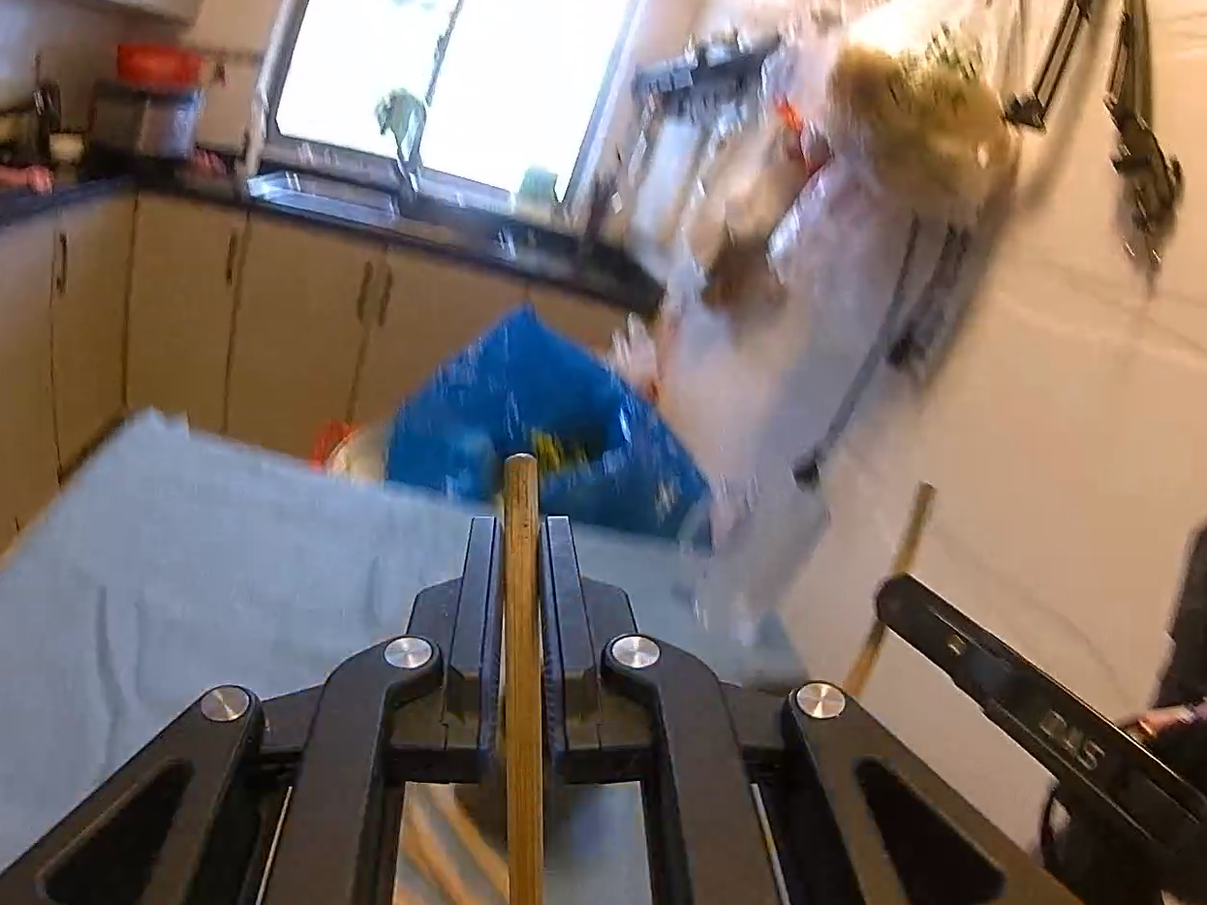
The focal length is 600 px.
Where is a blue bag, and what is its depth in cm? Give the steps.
Location: (522, 384)
Opposite edges: (422, 389), (676, 438)
Size in the image = √((676 − 422)² + (438 − 389)²) = 259 px
Physical size ≈ 37.3 cm
Distance from the camera = focal length × physical size / size in the image = 600 × 37.3 / 259 = 86.4 cm
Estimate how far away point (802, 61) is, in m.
0.549
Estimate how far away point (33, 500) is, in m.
1.072
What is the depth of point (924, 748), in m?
0.400
